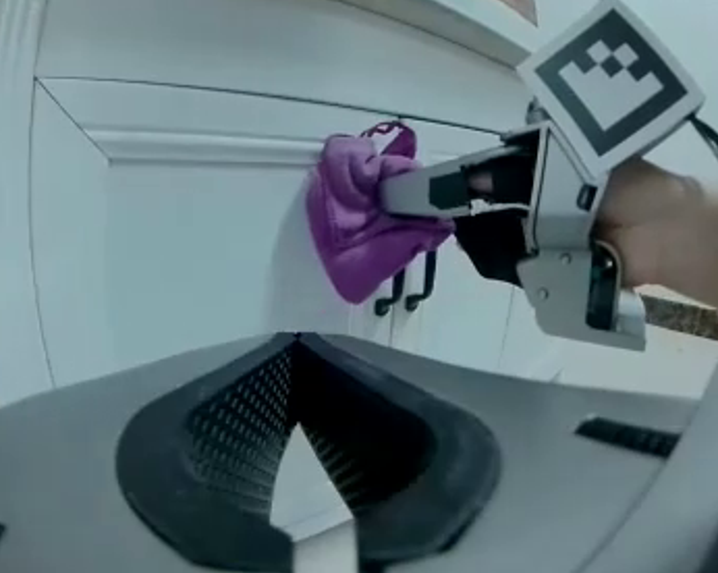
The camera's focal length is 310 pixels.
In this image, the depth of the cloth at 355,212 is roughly 9 inches.
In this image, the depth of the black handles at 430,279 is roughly 12 inches.
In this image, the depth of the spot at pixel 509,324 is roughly 19 inches.
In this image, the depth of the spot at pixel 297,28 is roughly 7 inches.
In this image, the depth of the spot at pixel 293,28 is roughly 7 inches.
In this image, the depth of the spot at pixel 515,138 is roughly 5 inches.
